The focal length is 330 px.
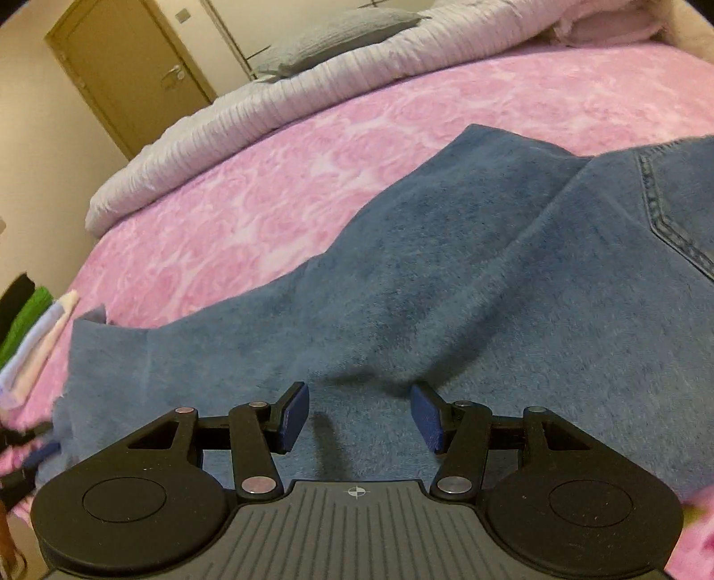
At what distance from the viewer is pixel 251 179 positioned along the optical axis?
0.466 meters

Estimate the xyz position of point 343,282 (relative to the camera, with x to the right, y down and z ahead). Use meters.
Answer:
(-0.009, -0.015, 0.186)

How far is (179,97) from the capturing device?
1542 mm

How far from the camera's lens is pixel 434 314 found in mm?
153

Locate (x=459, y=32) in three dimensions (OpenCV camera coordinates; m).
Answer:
(0.202, -0.558, 0.470)

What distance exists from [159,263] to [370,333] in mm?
408

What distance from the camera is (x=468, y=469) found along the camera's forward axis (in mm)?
62

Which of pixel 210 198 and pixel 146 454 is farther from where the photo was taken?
pixel 210 198

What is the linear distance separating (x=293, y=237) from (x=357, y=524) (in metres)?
0.274

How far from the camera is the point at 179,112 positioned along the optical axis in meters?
1.617

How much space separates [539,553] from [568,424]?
0.160 ft

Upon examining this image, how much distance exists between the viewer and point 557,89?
0.303 metres

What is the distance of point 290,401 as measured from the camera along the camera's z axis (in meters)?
0.107

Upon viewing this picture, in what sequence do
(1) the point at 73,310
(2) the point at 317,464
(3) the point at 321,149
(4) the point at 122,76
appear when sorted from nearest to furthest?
(2) the point at 317,464, (3) the point at 321,149, (1) the point at 73,310, (4) the point at 122,76

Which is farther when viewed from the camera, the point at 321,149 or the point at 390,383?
the point at 321,149

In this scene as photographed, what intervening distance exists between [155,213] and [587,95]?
33.94 inches

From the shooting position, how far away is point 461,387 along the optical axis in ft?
0.465

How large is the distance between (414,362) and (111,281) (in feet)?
2.063

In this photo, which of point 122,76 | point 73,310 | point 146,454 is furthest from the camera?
point 122,76

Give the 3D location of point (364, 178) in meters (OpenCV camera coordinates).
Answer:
(0.006, -0.131, 0.314)

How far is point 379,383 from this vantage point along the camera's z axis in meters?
0.154

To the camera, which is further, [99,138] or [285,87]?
[99,138]

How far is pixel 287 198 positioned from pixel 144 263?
296mm
